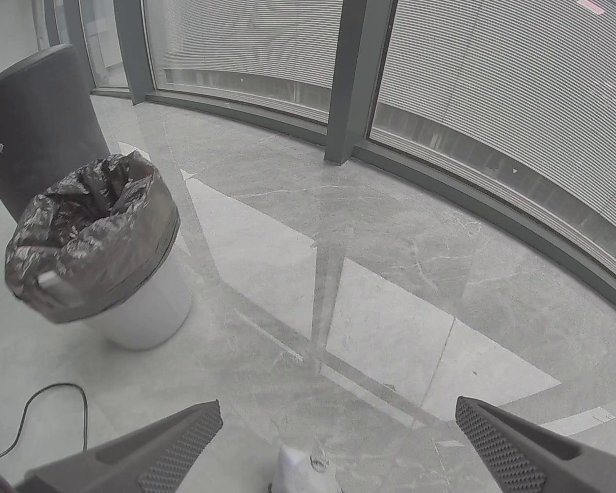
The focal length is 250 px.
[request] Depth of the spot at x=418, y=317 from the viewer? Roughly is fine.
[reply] around 16 in
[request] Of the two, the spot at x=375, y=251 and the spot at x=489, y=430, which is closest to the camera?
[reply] the spot at x=489, y=430
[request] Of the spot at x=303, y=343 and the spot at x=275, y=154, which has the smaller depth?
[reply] the spot at x=303, y=343
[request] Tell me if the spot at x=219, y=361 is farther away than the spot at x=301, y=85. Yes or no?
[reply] no
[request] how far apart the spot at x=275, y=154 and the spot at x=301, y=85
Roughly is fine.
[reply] around 11 in
